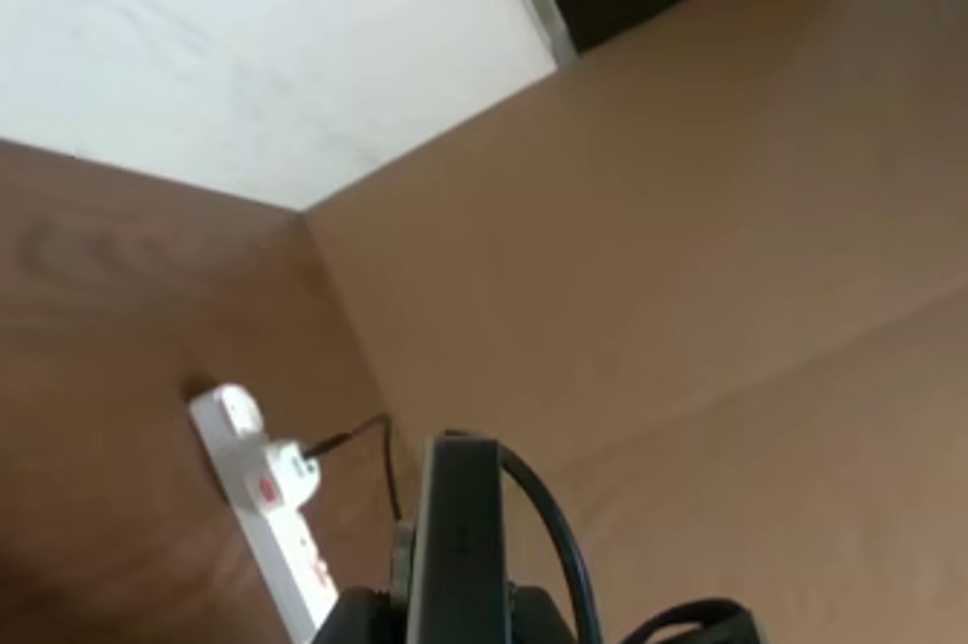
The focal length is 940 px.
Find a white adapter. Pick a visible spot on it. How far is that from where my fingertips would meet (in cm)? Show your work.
Where the fingertips would meet: pixel (442, 639), depth ~ 9.5 cm
White adapter: pixel (267, 475), depth ~ 70.0 cm
Forward = object depth - fingertip depth = 70.0 - 9.5 = 60.5 cm
Right of the fingertips ~ -13.6 cm
Down from the fingertips ~ 9.2 cm
Distance = sqrt(forward**2 + right**2 + down**2) = sqrt(60.5**2 + (-13.6)**2 + 9.2**2) = 62.7 cm
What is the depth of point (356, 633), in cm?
8.1
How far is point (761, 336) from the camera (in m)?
1.001
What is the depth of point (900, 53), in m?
0.958
